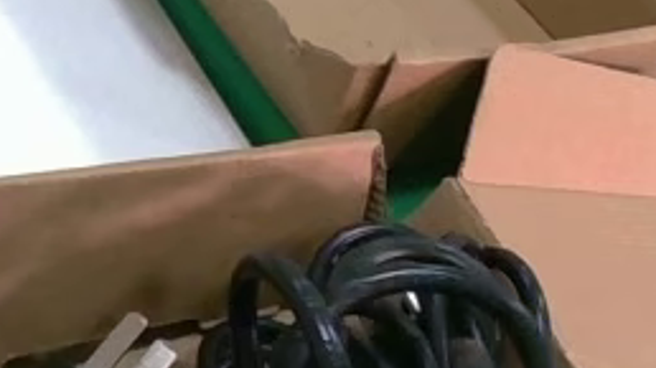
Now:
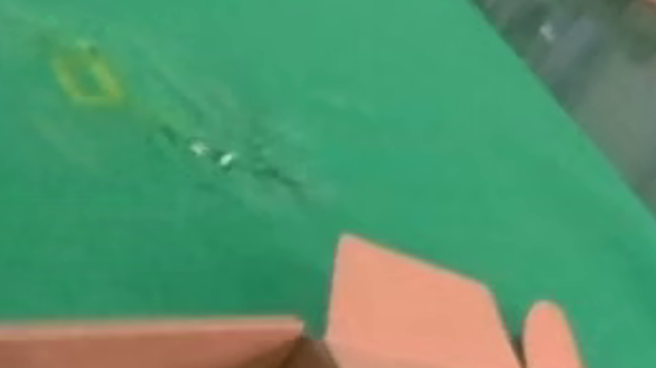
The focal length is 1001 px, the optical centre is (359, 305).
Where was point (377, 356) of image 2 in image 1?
out of view
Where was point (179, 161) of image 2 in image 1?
out of view
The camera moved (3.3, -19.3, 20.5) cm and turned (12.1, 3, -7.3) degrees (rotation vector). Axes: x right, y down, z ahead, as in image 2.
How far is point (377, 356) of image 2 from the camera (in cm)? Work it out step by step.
In image 1: out of view, so can't triangulate
Estimated depth: about 36.7 cm
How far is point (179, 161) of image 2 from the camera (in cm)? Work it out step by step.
In image 1: out of view, so can't triangulate
Estimated depth: about 47.3 cm
